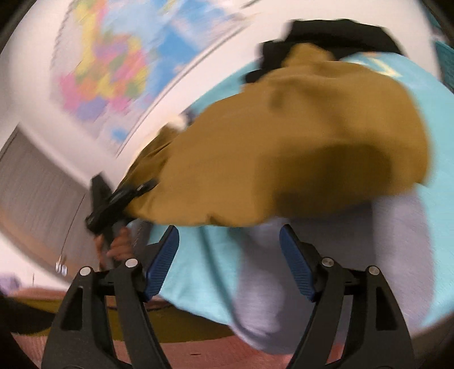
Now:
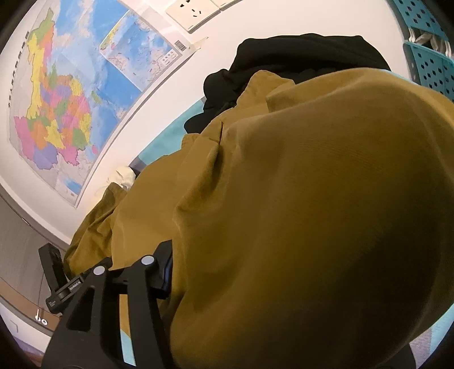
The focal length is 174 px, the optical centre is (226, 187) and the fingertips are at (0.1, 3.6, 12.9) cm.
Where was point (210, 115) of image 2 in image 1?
[262, 72]
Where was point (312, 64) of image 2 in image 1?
[342, 43]
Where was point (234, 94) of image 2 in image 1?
[284, 58]
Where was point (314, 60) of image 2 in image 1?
[344, 40]
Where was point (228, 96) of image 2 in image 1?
[278, 59]
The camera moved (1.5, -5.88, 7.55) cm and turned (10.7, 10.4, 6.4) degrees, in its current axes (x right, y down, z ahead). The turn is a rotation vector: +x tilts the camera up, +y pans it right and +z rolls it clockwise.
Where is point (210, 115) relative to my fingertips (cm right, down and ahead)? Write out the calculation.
Match in image 1: (262, 72)
Lens distortion: too large to triangulate
Depth: about 26.5 cm
Right of the camera: about -2.7 cm
Down from the camera: about -11.6 cm
From the fingertips = (right, down, depth) - fingertips = (-2.7, -11.6, 26.5) - (0.1, 3.6, 12.9) = (-2.8, -15.2, 13.6) cm
Between the fingers? no
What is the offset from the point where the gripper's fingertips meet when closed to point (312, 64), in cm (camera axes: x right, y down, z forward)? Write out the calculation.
Match in image 1: (342, 43)
Lens distortion: too large to triangulate
Depth: about 17.1 cm
Right of the camera: about 11.7 cm
Down from the camera: about -16.7 cm
From the fingertips = (right, down, depth) - fingertips = (11.7, -16.7, 17.1) - (0.1, 3.6, 12.9) = (11.6, -20.3, 4.2) cm
Between the fingers? no
